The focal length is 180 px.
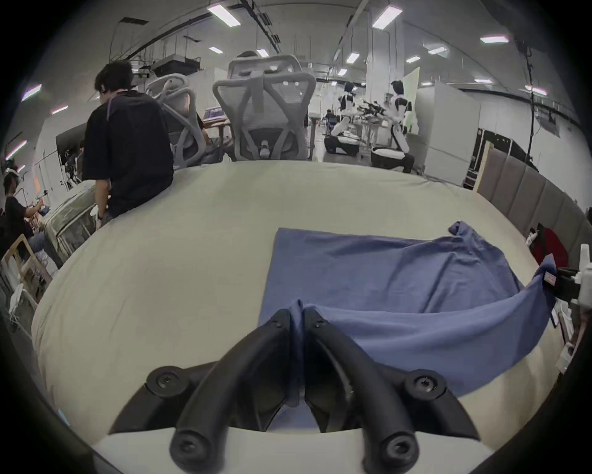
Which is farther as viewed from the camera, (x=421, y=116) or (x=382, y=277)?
(x=421, y=116)

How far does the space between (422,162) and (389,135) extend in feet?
2.662

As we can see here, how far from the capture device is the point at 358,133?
10.978 ft

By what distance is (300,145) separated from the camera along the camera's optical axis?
0.955m

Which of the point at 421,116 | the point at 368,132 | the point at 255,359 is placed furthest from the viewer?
the point at 368,132

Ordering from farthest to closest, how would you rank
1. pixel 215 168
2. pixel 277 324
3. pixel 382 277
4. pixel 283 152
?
pixel 283 152 > pixel 215 168 > pixel 382 277 > pixel 277 324

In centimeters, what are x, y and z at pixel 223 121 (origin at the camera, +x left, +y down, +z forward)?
(60.5, -96.1, 116.4)

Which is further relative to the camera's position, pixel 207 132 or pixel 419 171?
pixel 419 171

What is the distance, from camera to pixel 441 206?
49.8 centimetres

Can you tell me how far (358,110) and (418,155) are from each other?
137.3cm

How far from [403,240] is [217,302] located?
360 mm

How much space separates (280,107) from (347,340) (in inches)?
37.58

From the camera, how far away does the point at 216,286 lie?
24.8 cm

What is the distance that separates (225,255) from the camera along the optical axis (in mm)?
304

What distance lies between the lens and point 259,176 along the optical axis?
636 mm

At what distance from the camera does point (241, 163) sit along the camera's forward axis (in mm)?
813

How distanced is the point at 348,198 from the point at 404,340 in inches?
16.21

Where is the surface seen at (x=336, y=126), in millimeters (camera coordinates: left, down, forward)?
(-789, -2184, 2954)

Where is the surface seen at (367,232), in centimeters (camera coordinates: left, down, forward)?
(-15.5, -1.1, 36.4)

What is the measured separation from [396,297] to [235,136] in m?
1.095

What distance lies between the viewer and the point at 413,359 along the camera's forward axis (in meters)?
0.132

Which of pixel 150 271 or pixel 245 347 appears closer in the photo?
pixel 245 347

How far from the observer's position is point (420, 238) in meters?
0.350
